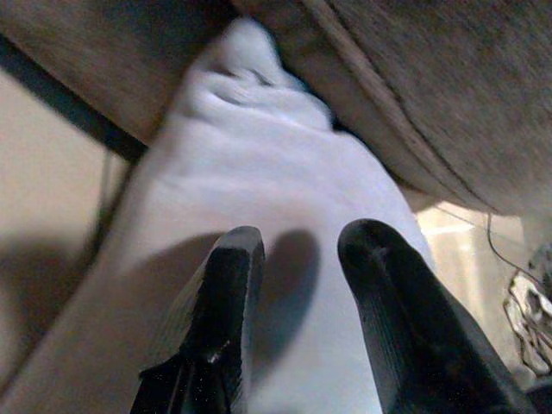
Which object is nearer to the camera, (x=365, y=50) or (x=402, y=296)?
(x=402, y=296)

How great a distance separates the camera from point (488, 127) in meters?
0.113

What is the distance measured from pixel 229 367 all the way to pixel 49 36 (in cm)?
17.3

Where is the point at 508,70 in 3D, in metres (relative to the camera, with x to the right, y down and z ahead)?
(0.061, -0.036, 0.093)

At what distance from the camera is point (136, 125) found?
0.648 feet

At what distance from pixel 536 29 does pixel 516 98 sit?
0.86 inches

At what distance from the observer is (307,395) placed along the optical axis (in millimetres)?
102

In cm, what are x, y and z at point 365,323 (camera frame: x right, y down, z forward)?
(2.1, 2.8, 8.4)

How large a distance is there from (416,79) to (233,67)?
61 mm

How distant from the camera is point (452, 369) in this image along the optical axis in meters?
0.056

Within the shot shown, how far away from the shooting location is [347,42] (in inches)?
4.00

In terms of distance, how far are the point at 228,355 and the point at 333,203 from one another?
0.281 feet

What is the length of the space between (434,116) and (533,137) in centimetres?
3.3

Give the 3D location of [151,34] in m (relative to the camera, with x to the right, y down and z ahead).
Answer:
(-0.051, -0.069, 0.141)

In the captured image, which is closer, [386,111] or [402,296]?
[402,296]

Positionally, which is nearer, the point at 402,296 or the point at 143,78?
the point at 402,296

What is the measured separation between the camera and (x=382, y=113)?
0.123m

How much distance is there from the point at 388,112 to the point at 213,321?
0.300 ft

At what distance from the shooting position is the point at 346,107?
130mm

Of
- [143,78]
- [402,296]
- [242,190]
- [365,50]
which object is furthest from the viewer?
[143,78]

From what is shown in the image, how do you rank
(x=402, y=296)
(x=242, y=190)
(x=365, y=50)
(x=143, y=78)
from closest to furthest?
(x=402, y=296) < (x=365, y=50) < (x=242, y=190) < (x=143, y=78)

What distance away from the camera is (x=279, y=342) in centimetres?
10.8

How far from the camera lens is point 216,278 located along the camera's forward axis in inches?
2.80
